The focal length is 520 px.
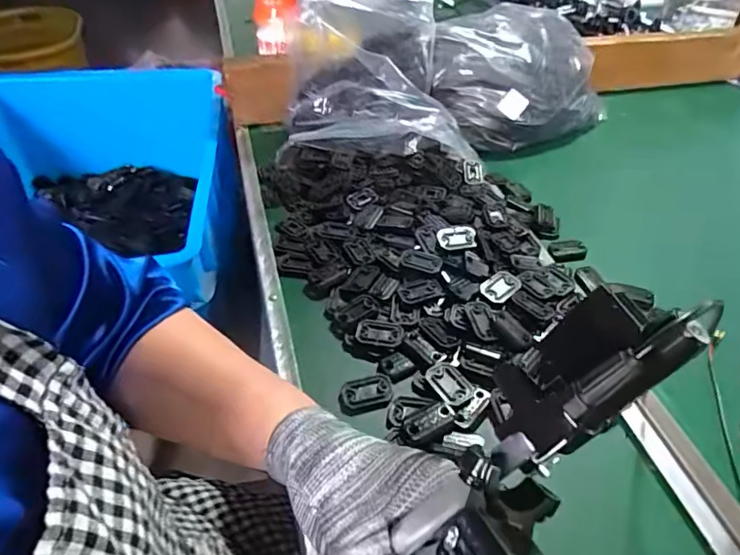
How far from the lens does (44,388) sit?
0.228 m

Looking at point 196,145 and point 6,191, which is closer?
point 6,191

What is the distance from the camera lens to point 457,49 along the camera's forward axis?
0.712 m

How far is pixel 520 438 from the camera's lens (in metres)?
0.200

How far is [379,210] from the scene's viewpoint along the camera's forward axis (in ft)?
1.994

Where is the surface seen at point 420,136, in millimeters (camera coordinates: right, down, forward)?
(63, -171, 628)

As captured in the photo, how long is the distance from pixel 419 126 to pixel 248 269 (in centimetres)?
37.0

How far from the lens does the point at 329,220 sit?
0.595m

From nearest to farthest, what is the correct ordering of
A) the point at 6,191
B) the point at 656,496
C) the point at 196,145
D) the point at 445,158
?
the point at 6,191 < the point at 656,496 < the point at 445,158 < the point at 196,145

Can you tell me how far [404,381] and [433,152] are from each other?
1.074ft

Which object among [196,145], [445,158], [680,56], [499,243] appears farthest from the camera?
[196,145]

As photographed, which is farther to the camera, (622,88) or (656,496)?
(622,88)

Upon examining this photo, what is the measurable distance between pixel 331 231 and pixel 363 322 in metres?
0.139

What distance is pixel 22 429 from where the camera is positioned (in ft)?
0.708

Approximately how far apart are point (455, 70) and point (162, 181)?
2.003ft

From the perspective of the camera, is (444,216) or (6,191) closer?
(6,191)

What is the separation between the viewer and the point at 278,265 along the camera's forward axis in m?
0.555

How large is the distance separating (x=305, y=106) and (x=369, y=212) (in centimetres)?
19.2

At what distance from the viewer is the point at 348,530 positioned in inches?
9.25

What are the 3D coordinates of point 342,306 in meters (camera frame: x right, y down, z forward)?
(-0.024, 0.028, 0.507)

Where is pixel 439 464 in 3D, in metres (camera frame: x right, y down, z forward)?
(0.034, 0.090, 0.248)

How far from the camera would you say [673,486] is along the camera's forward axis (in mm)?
371

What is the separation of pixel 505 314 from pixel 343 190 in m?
0.263
